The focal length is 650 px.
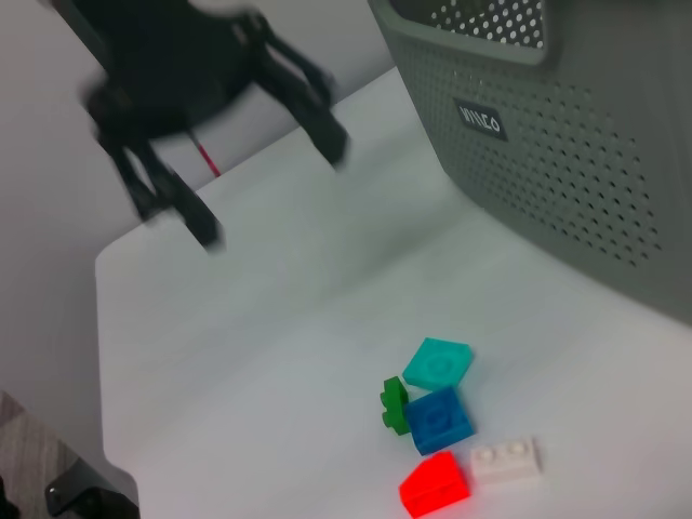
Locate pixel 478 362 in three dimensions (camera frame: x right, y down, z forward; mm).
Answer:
(76, 60, 395)

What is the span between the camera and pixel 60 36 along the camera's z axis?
710 millimetres

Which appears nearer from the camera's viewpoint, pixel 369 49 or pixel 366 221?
pixel 366 221

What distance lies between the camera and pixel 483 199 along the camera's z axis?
19.29 inches

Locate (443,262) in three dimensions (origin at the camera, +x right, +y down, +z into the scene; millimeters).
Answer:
(68, -1, 485)

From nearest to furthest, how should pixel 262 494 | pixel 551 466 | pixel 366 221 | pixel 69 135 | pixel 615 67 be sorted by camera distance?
1. pixel 615 67
2. pixel 551 466
3. pixel 262 494
4. pixel 366 221
5. pixel 69 135

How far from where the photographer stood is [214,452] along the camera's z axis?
44.0 centimetres

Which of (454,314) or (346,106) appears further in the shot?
(346,106)

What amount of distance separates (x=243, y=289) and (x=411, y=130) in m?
0.24

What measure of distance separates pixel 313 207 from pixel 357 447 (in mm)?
309

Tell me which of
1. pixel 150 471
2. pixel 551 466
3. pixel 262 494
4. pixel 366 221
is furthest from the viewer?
pixel 366 221

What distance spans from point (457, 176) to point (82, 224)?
19.78 inches

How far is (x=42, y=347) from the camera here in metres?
0.86

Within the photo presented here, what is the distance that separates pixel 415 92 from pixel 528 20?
150 mm

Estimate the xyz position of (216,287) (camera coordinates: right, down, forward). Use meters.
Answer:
(-0.126, 0.022, 0.611)

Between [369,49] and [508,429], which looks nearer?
[508,429]

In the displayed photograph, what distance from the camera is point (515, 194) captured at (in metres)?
0.42

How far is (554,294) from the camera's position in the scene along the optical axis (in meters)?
0.41

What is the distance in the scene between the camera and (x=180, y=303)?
61.9 cm

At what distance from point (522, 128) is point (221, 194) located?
1.609 ft

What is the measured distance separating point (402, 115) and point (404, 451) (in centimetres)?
43.9

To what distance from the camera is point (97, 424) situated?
948 millimetres

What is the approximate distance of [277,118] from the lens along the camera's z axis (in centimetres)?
84.7
